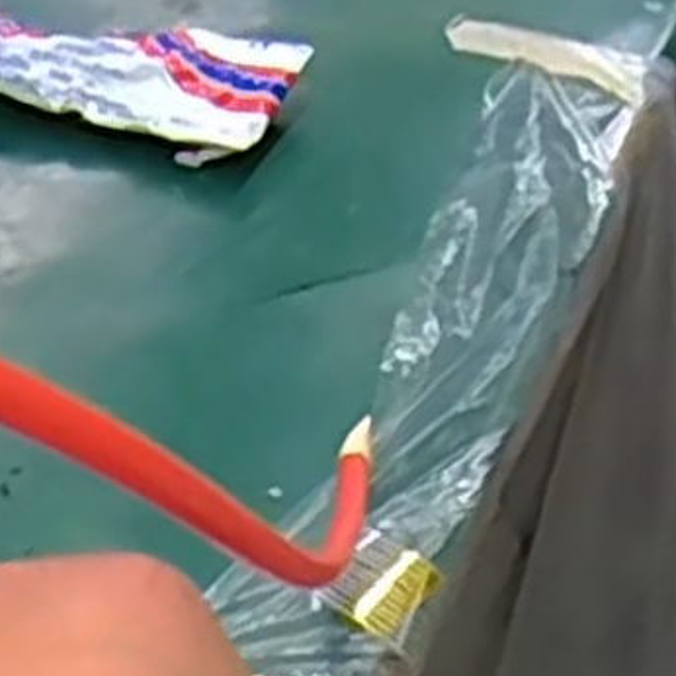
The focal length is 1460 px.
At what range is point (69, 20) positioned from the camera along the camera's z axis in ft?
1.486

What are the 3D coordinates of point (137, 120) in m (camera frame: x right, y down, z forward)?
(-0.051, -0.055, 0.377)

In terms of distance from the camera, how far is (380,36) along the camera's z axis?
43.6 cm

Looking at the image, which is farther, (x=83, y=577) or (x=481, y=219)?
(x=481, y=219)

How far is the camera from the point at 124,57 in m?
0.392

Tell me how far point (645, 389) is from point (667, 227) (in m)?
0.051

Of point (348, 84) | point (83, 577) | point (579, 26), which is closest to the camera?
point (83, 577)

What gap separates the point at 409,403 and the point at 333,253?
6.4cm

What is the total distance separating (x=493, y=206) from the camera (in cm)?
35.5

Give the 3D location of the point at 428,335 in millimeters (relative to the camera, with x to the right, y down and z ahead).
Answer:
(19, 0, 314)

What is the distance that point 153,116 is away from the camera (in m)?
0.377

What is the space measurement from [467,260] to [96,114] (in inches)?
4.27

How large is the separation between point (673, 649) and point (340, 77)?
218 mm

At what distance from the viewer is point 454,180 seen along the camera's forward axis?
0.368 meters

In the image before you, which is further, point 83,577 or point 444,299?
point 444,299

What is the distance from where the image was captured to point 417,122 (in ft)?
1.289

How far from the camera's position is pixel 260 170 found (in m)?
0.378

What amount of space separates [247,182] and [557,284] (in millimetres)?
86

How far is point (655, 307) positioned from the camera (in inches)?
17.27

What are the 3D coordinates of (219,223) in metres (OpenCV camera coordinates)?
(-0.030, -0.028, 0.366)

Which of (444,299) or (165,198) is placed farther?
(165,198)

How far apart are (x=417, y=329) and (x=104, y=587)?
7.77 inches

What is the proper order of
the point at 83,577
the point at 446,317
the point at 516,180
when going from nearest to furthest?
the point at 83,577 < the point at 446,317 < the point at 516,180
